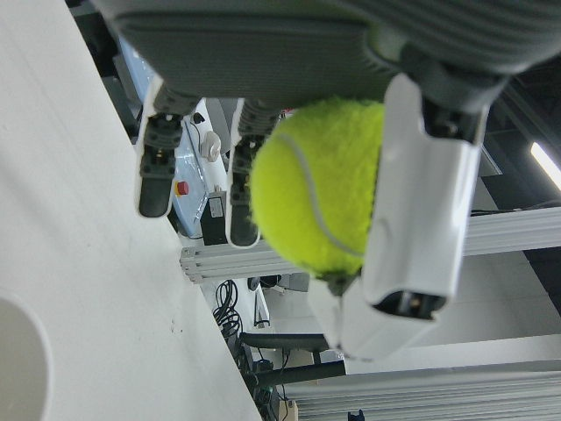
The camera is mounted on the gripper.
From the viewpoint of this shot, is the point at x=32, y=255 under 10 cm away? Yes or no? no
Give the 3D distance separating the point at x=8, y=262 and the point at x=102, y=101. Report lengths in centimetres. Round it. It comes to 24 cm.
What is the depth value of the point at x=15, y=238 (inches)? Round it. Maybe 13 in.
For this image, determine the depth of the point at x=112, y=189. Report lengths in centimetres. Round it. That's 48 cm.
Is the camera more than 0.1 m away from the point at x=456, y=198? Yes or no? no
